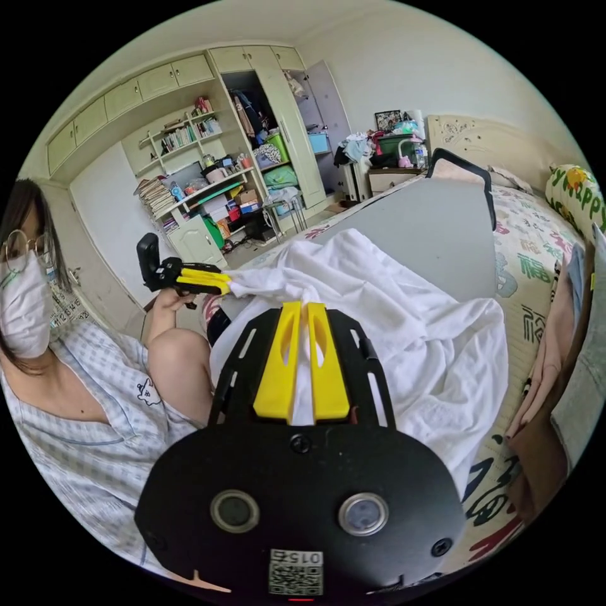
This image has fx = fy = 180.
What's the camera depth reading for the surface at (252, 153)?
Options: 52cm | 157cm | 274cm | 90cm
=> 157cm
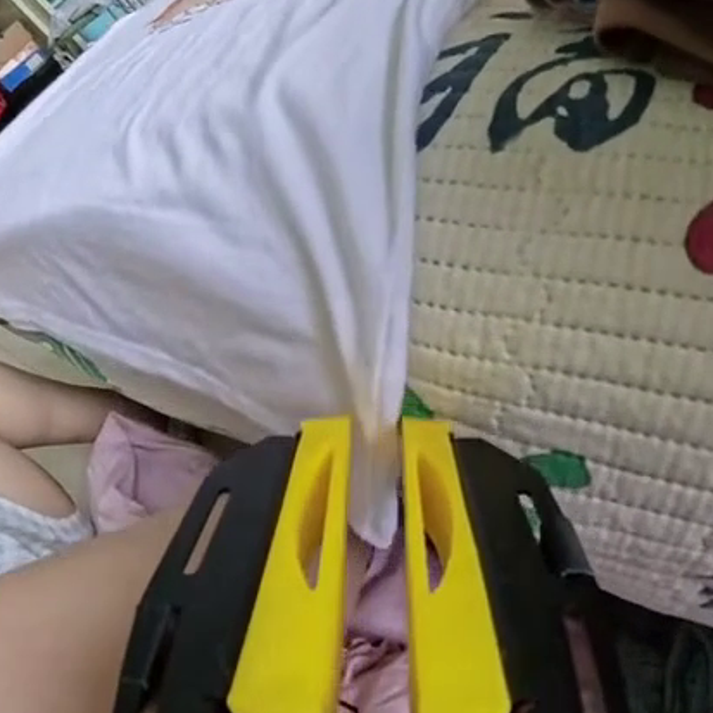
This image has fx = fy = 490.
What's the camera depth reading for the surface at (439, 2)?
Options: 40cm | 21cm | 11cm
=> 21cm
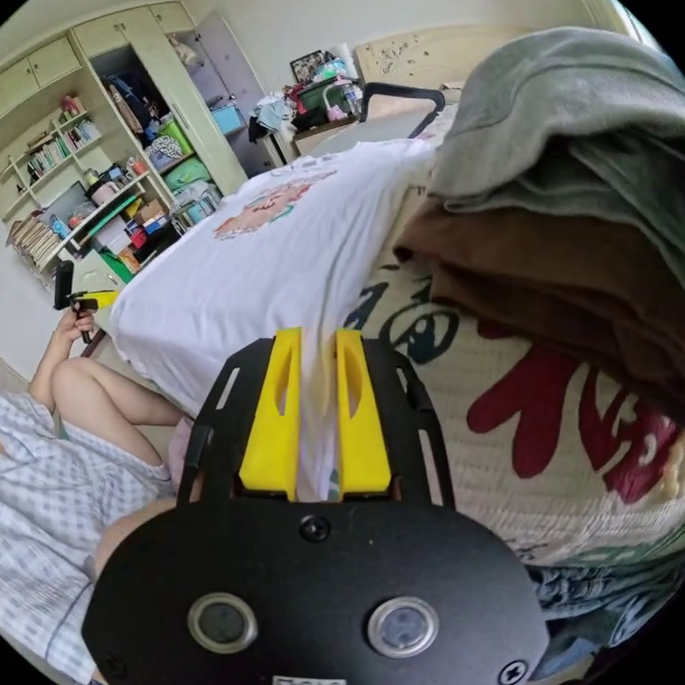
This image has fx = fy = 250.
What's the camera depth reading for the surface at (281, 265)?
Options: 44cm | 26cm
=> 26cm
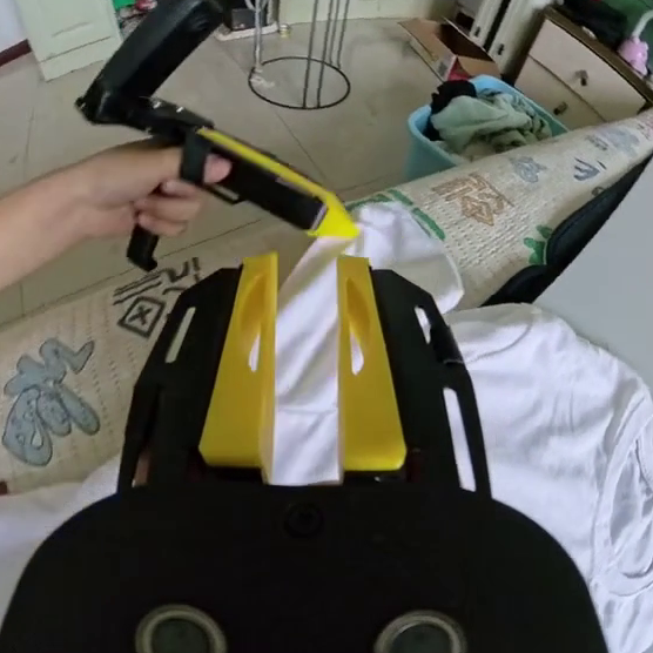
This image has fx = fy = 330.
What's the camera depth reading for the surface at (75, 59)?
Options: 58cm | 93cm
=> 93cm
